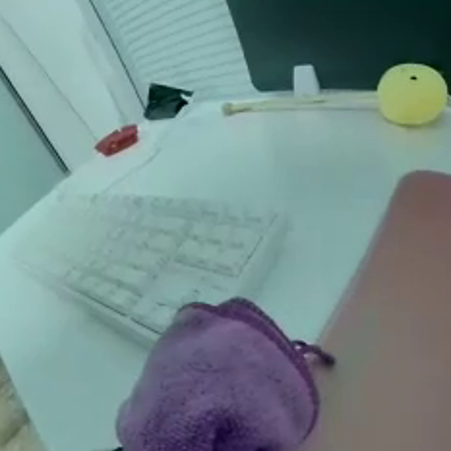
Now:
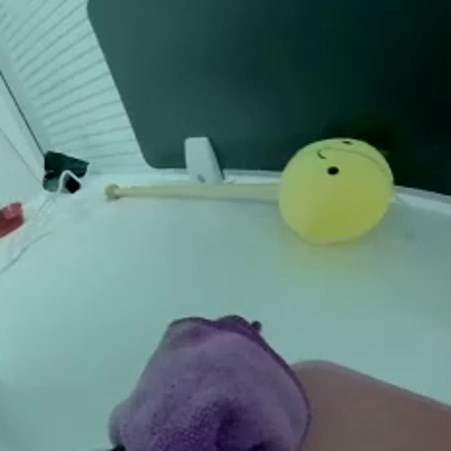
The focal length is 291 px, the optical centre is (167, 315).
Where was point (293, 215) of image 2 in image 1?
[388, 105]
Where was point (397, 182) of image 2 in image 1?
[449, 92]
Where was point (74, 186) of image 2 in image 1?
[176, 112]
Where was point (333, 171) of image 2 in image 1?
[414, 78]
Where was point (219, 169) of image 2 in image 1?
[319, 89]
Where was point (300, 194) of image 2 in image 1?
[393, 91]
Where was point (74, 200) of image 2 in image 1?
[184, 120]
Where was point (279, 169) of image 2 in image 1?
[367, 85]
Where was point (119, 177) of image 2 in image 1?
[226, 100]
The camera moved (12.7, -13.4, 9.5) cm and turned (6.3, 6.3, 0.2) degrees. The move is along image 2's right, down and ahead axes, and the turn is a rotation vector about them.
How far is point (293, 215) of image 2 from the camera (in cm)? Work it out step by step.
Match in image 1: (388, 105)
Lens distortion: too large to triangulate
Estimated depth ≈ 19.6 cm
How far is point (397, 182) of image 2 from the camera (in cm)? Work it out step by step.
Match in image 1: (449, 92)
Lens distortion: too large to triangulate
Estimated depth ≈ 19.6 cm
